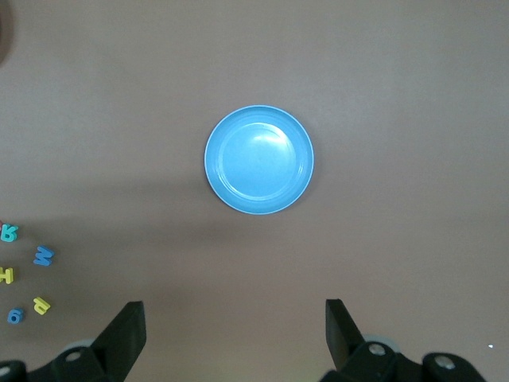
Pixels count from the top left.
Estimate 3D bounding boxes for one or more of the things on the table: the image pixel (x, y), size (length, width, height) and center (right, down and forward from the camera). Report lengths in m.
blue plate: [259, 159]; [0.193, 0.192, 0.018]; [0.009, -0.056, 0.569] m

